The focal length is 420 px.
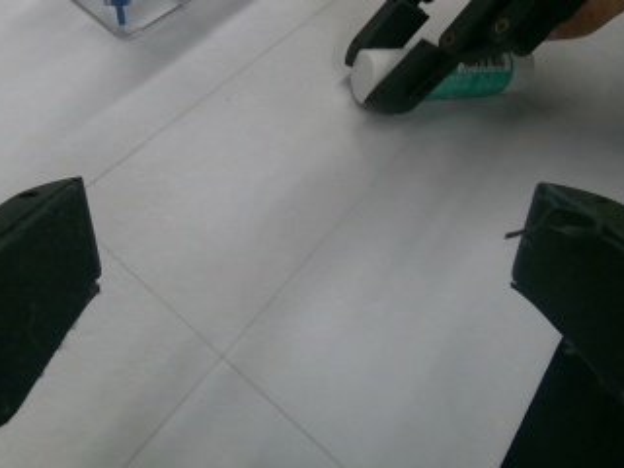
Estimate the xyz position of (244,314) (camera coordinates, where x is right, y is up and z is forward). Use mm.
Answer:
(-27, -33, 169)

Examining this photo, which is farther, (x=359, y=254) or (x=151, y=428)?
(x=359, y=254)

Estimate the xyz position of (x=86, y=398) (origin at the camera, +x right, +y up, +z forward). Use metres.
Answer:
(-0.080, -0.059, 0.144)

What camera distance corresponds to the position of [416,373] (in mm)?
176

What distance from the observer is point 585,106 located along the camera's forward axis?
267 millimetres

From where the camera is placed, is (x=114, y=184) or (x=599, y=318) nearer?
(x=599, y=318)

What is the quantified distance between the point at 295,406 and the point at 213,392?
0.103 ft

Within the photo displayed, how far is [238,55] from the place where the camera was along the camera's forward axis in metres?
0.23

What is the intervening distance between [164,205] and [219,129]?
0.05 metres

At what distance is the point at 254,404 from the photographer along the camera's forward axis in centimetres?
15.6

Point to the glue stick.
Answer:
(453, 80)

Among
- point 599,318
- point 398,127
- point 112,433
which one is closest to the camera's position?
point 599,318

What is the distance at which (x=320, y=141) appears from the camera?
21.3 cm

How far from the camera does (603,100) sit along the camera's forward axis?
273 millimetres

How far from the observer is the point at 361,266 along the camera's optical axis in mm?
190

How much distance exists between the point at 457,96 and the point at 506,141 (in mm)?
36

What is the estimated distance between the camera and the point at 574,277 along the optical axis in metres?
0.08

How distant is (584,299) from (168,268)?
5.56 inches
